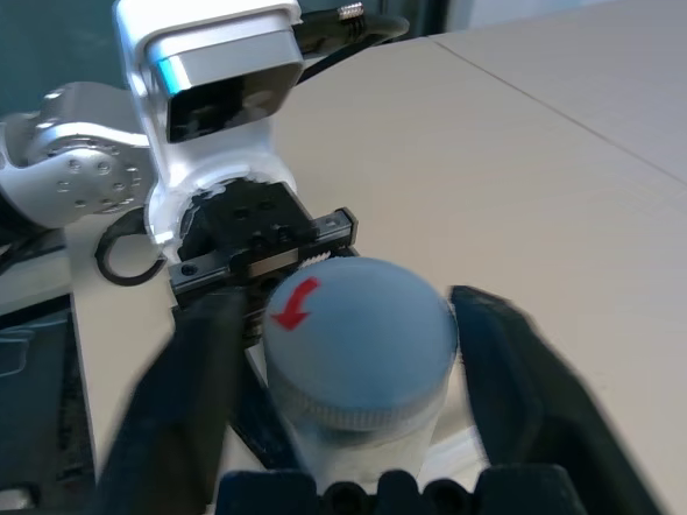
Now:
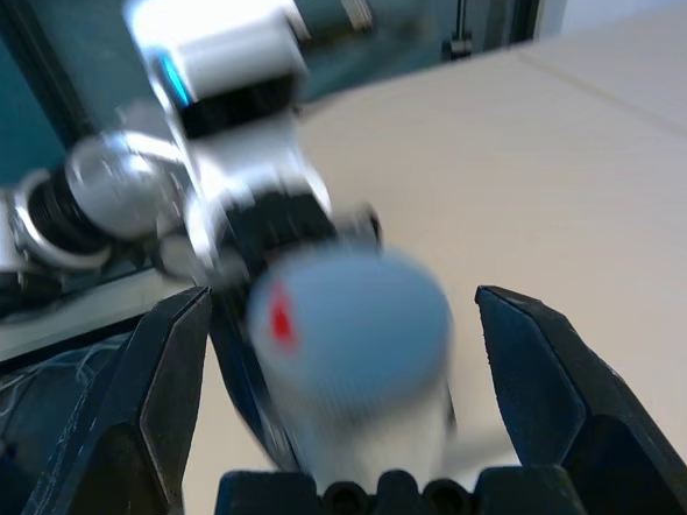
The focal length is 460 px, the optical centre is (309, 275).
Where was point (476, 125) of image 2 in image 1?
[403, 111]
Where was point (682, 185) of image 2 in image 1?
[584, 176]
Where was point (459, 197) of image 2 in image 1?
[391, 181]
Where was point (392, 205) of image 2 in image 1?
[327, 188]
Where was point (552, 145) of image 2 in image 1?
[473, 133]
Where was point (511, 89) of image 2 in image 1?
[433, 77]
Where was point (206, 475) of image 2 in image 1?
hidden
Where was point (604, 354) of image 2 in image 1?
hidden
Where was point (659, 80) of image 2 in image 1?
[560, 79]
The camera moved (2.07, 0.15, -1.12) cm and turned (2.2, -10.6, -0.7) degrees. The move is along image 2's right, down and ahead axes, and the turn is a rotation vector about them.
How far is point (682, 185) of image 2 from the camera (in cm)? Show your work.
Match in image 1: (584, 176)
Lens distortion: too large to triangulate
Estimated depth ≈ 44.9 cm
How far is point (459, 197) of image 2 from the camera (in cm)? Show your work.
Match in image 1: (391, 181)
Lens distortion: small
Without the rotation = (391, 181) rotated by (-2.2, 10.6, 0.7) degrees = (483, 196)
Shift in x = 483 - 459 = 24 px
Pixels from centre = 483 - 309 = 174 px
Depth = (focal length · move right - pixels from centre · move ahead) / shift = (460 · 2.07 - 174 · (-1.12)) / 24 = (952.2 - (-194.88)) / 24 = 1147.08 / 24 = 47.8 cm
